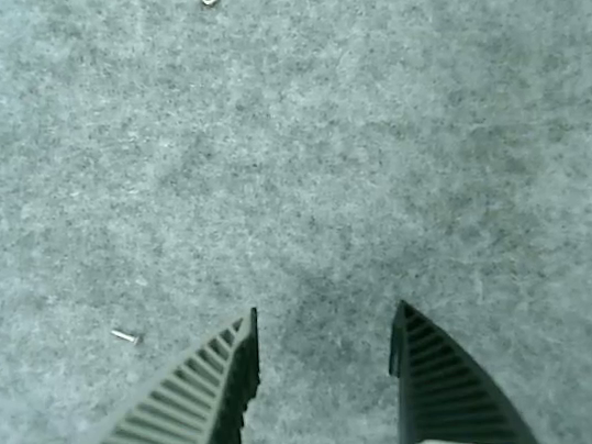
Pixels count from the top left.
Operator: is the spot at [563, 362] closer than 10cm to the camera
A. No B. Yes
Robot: A
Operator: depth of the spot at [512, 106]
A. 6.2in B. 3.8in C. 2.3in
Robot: A
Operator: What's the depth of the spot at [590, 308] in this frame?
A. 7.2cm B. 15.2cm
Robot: B
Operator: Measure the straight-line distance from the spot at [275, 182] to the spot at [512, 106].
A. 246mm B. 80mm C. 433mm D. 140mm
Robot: B
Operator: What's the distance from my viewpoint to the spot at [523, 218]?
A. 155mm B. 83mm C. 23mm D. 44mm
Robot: A
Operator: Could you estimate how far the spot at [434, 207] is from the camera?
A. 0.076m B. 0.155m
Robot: B
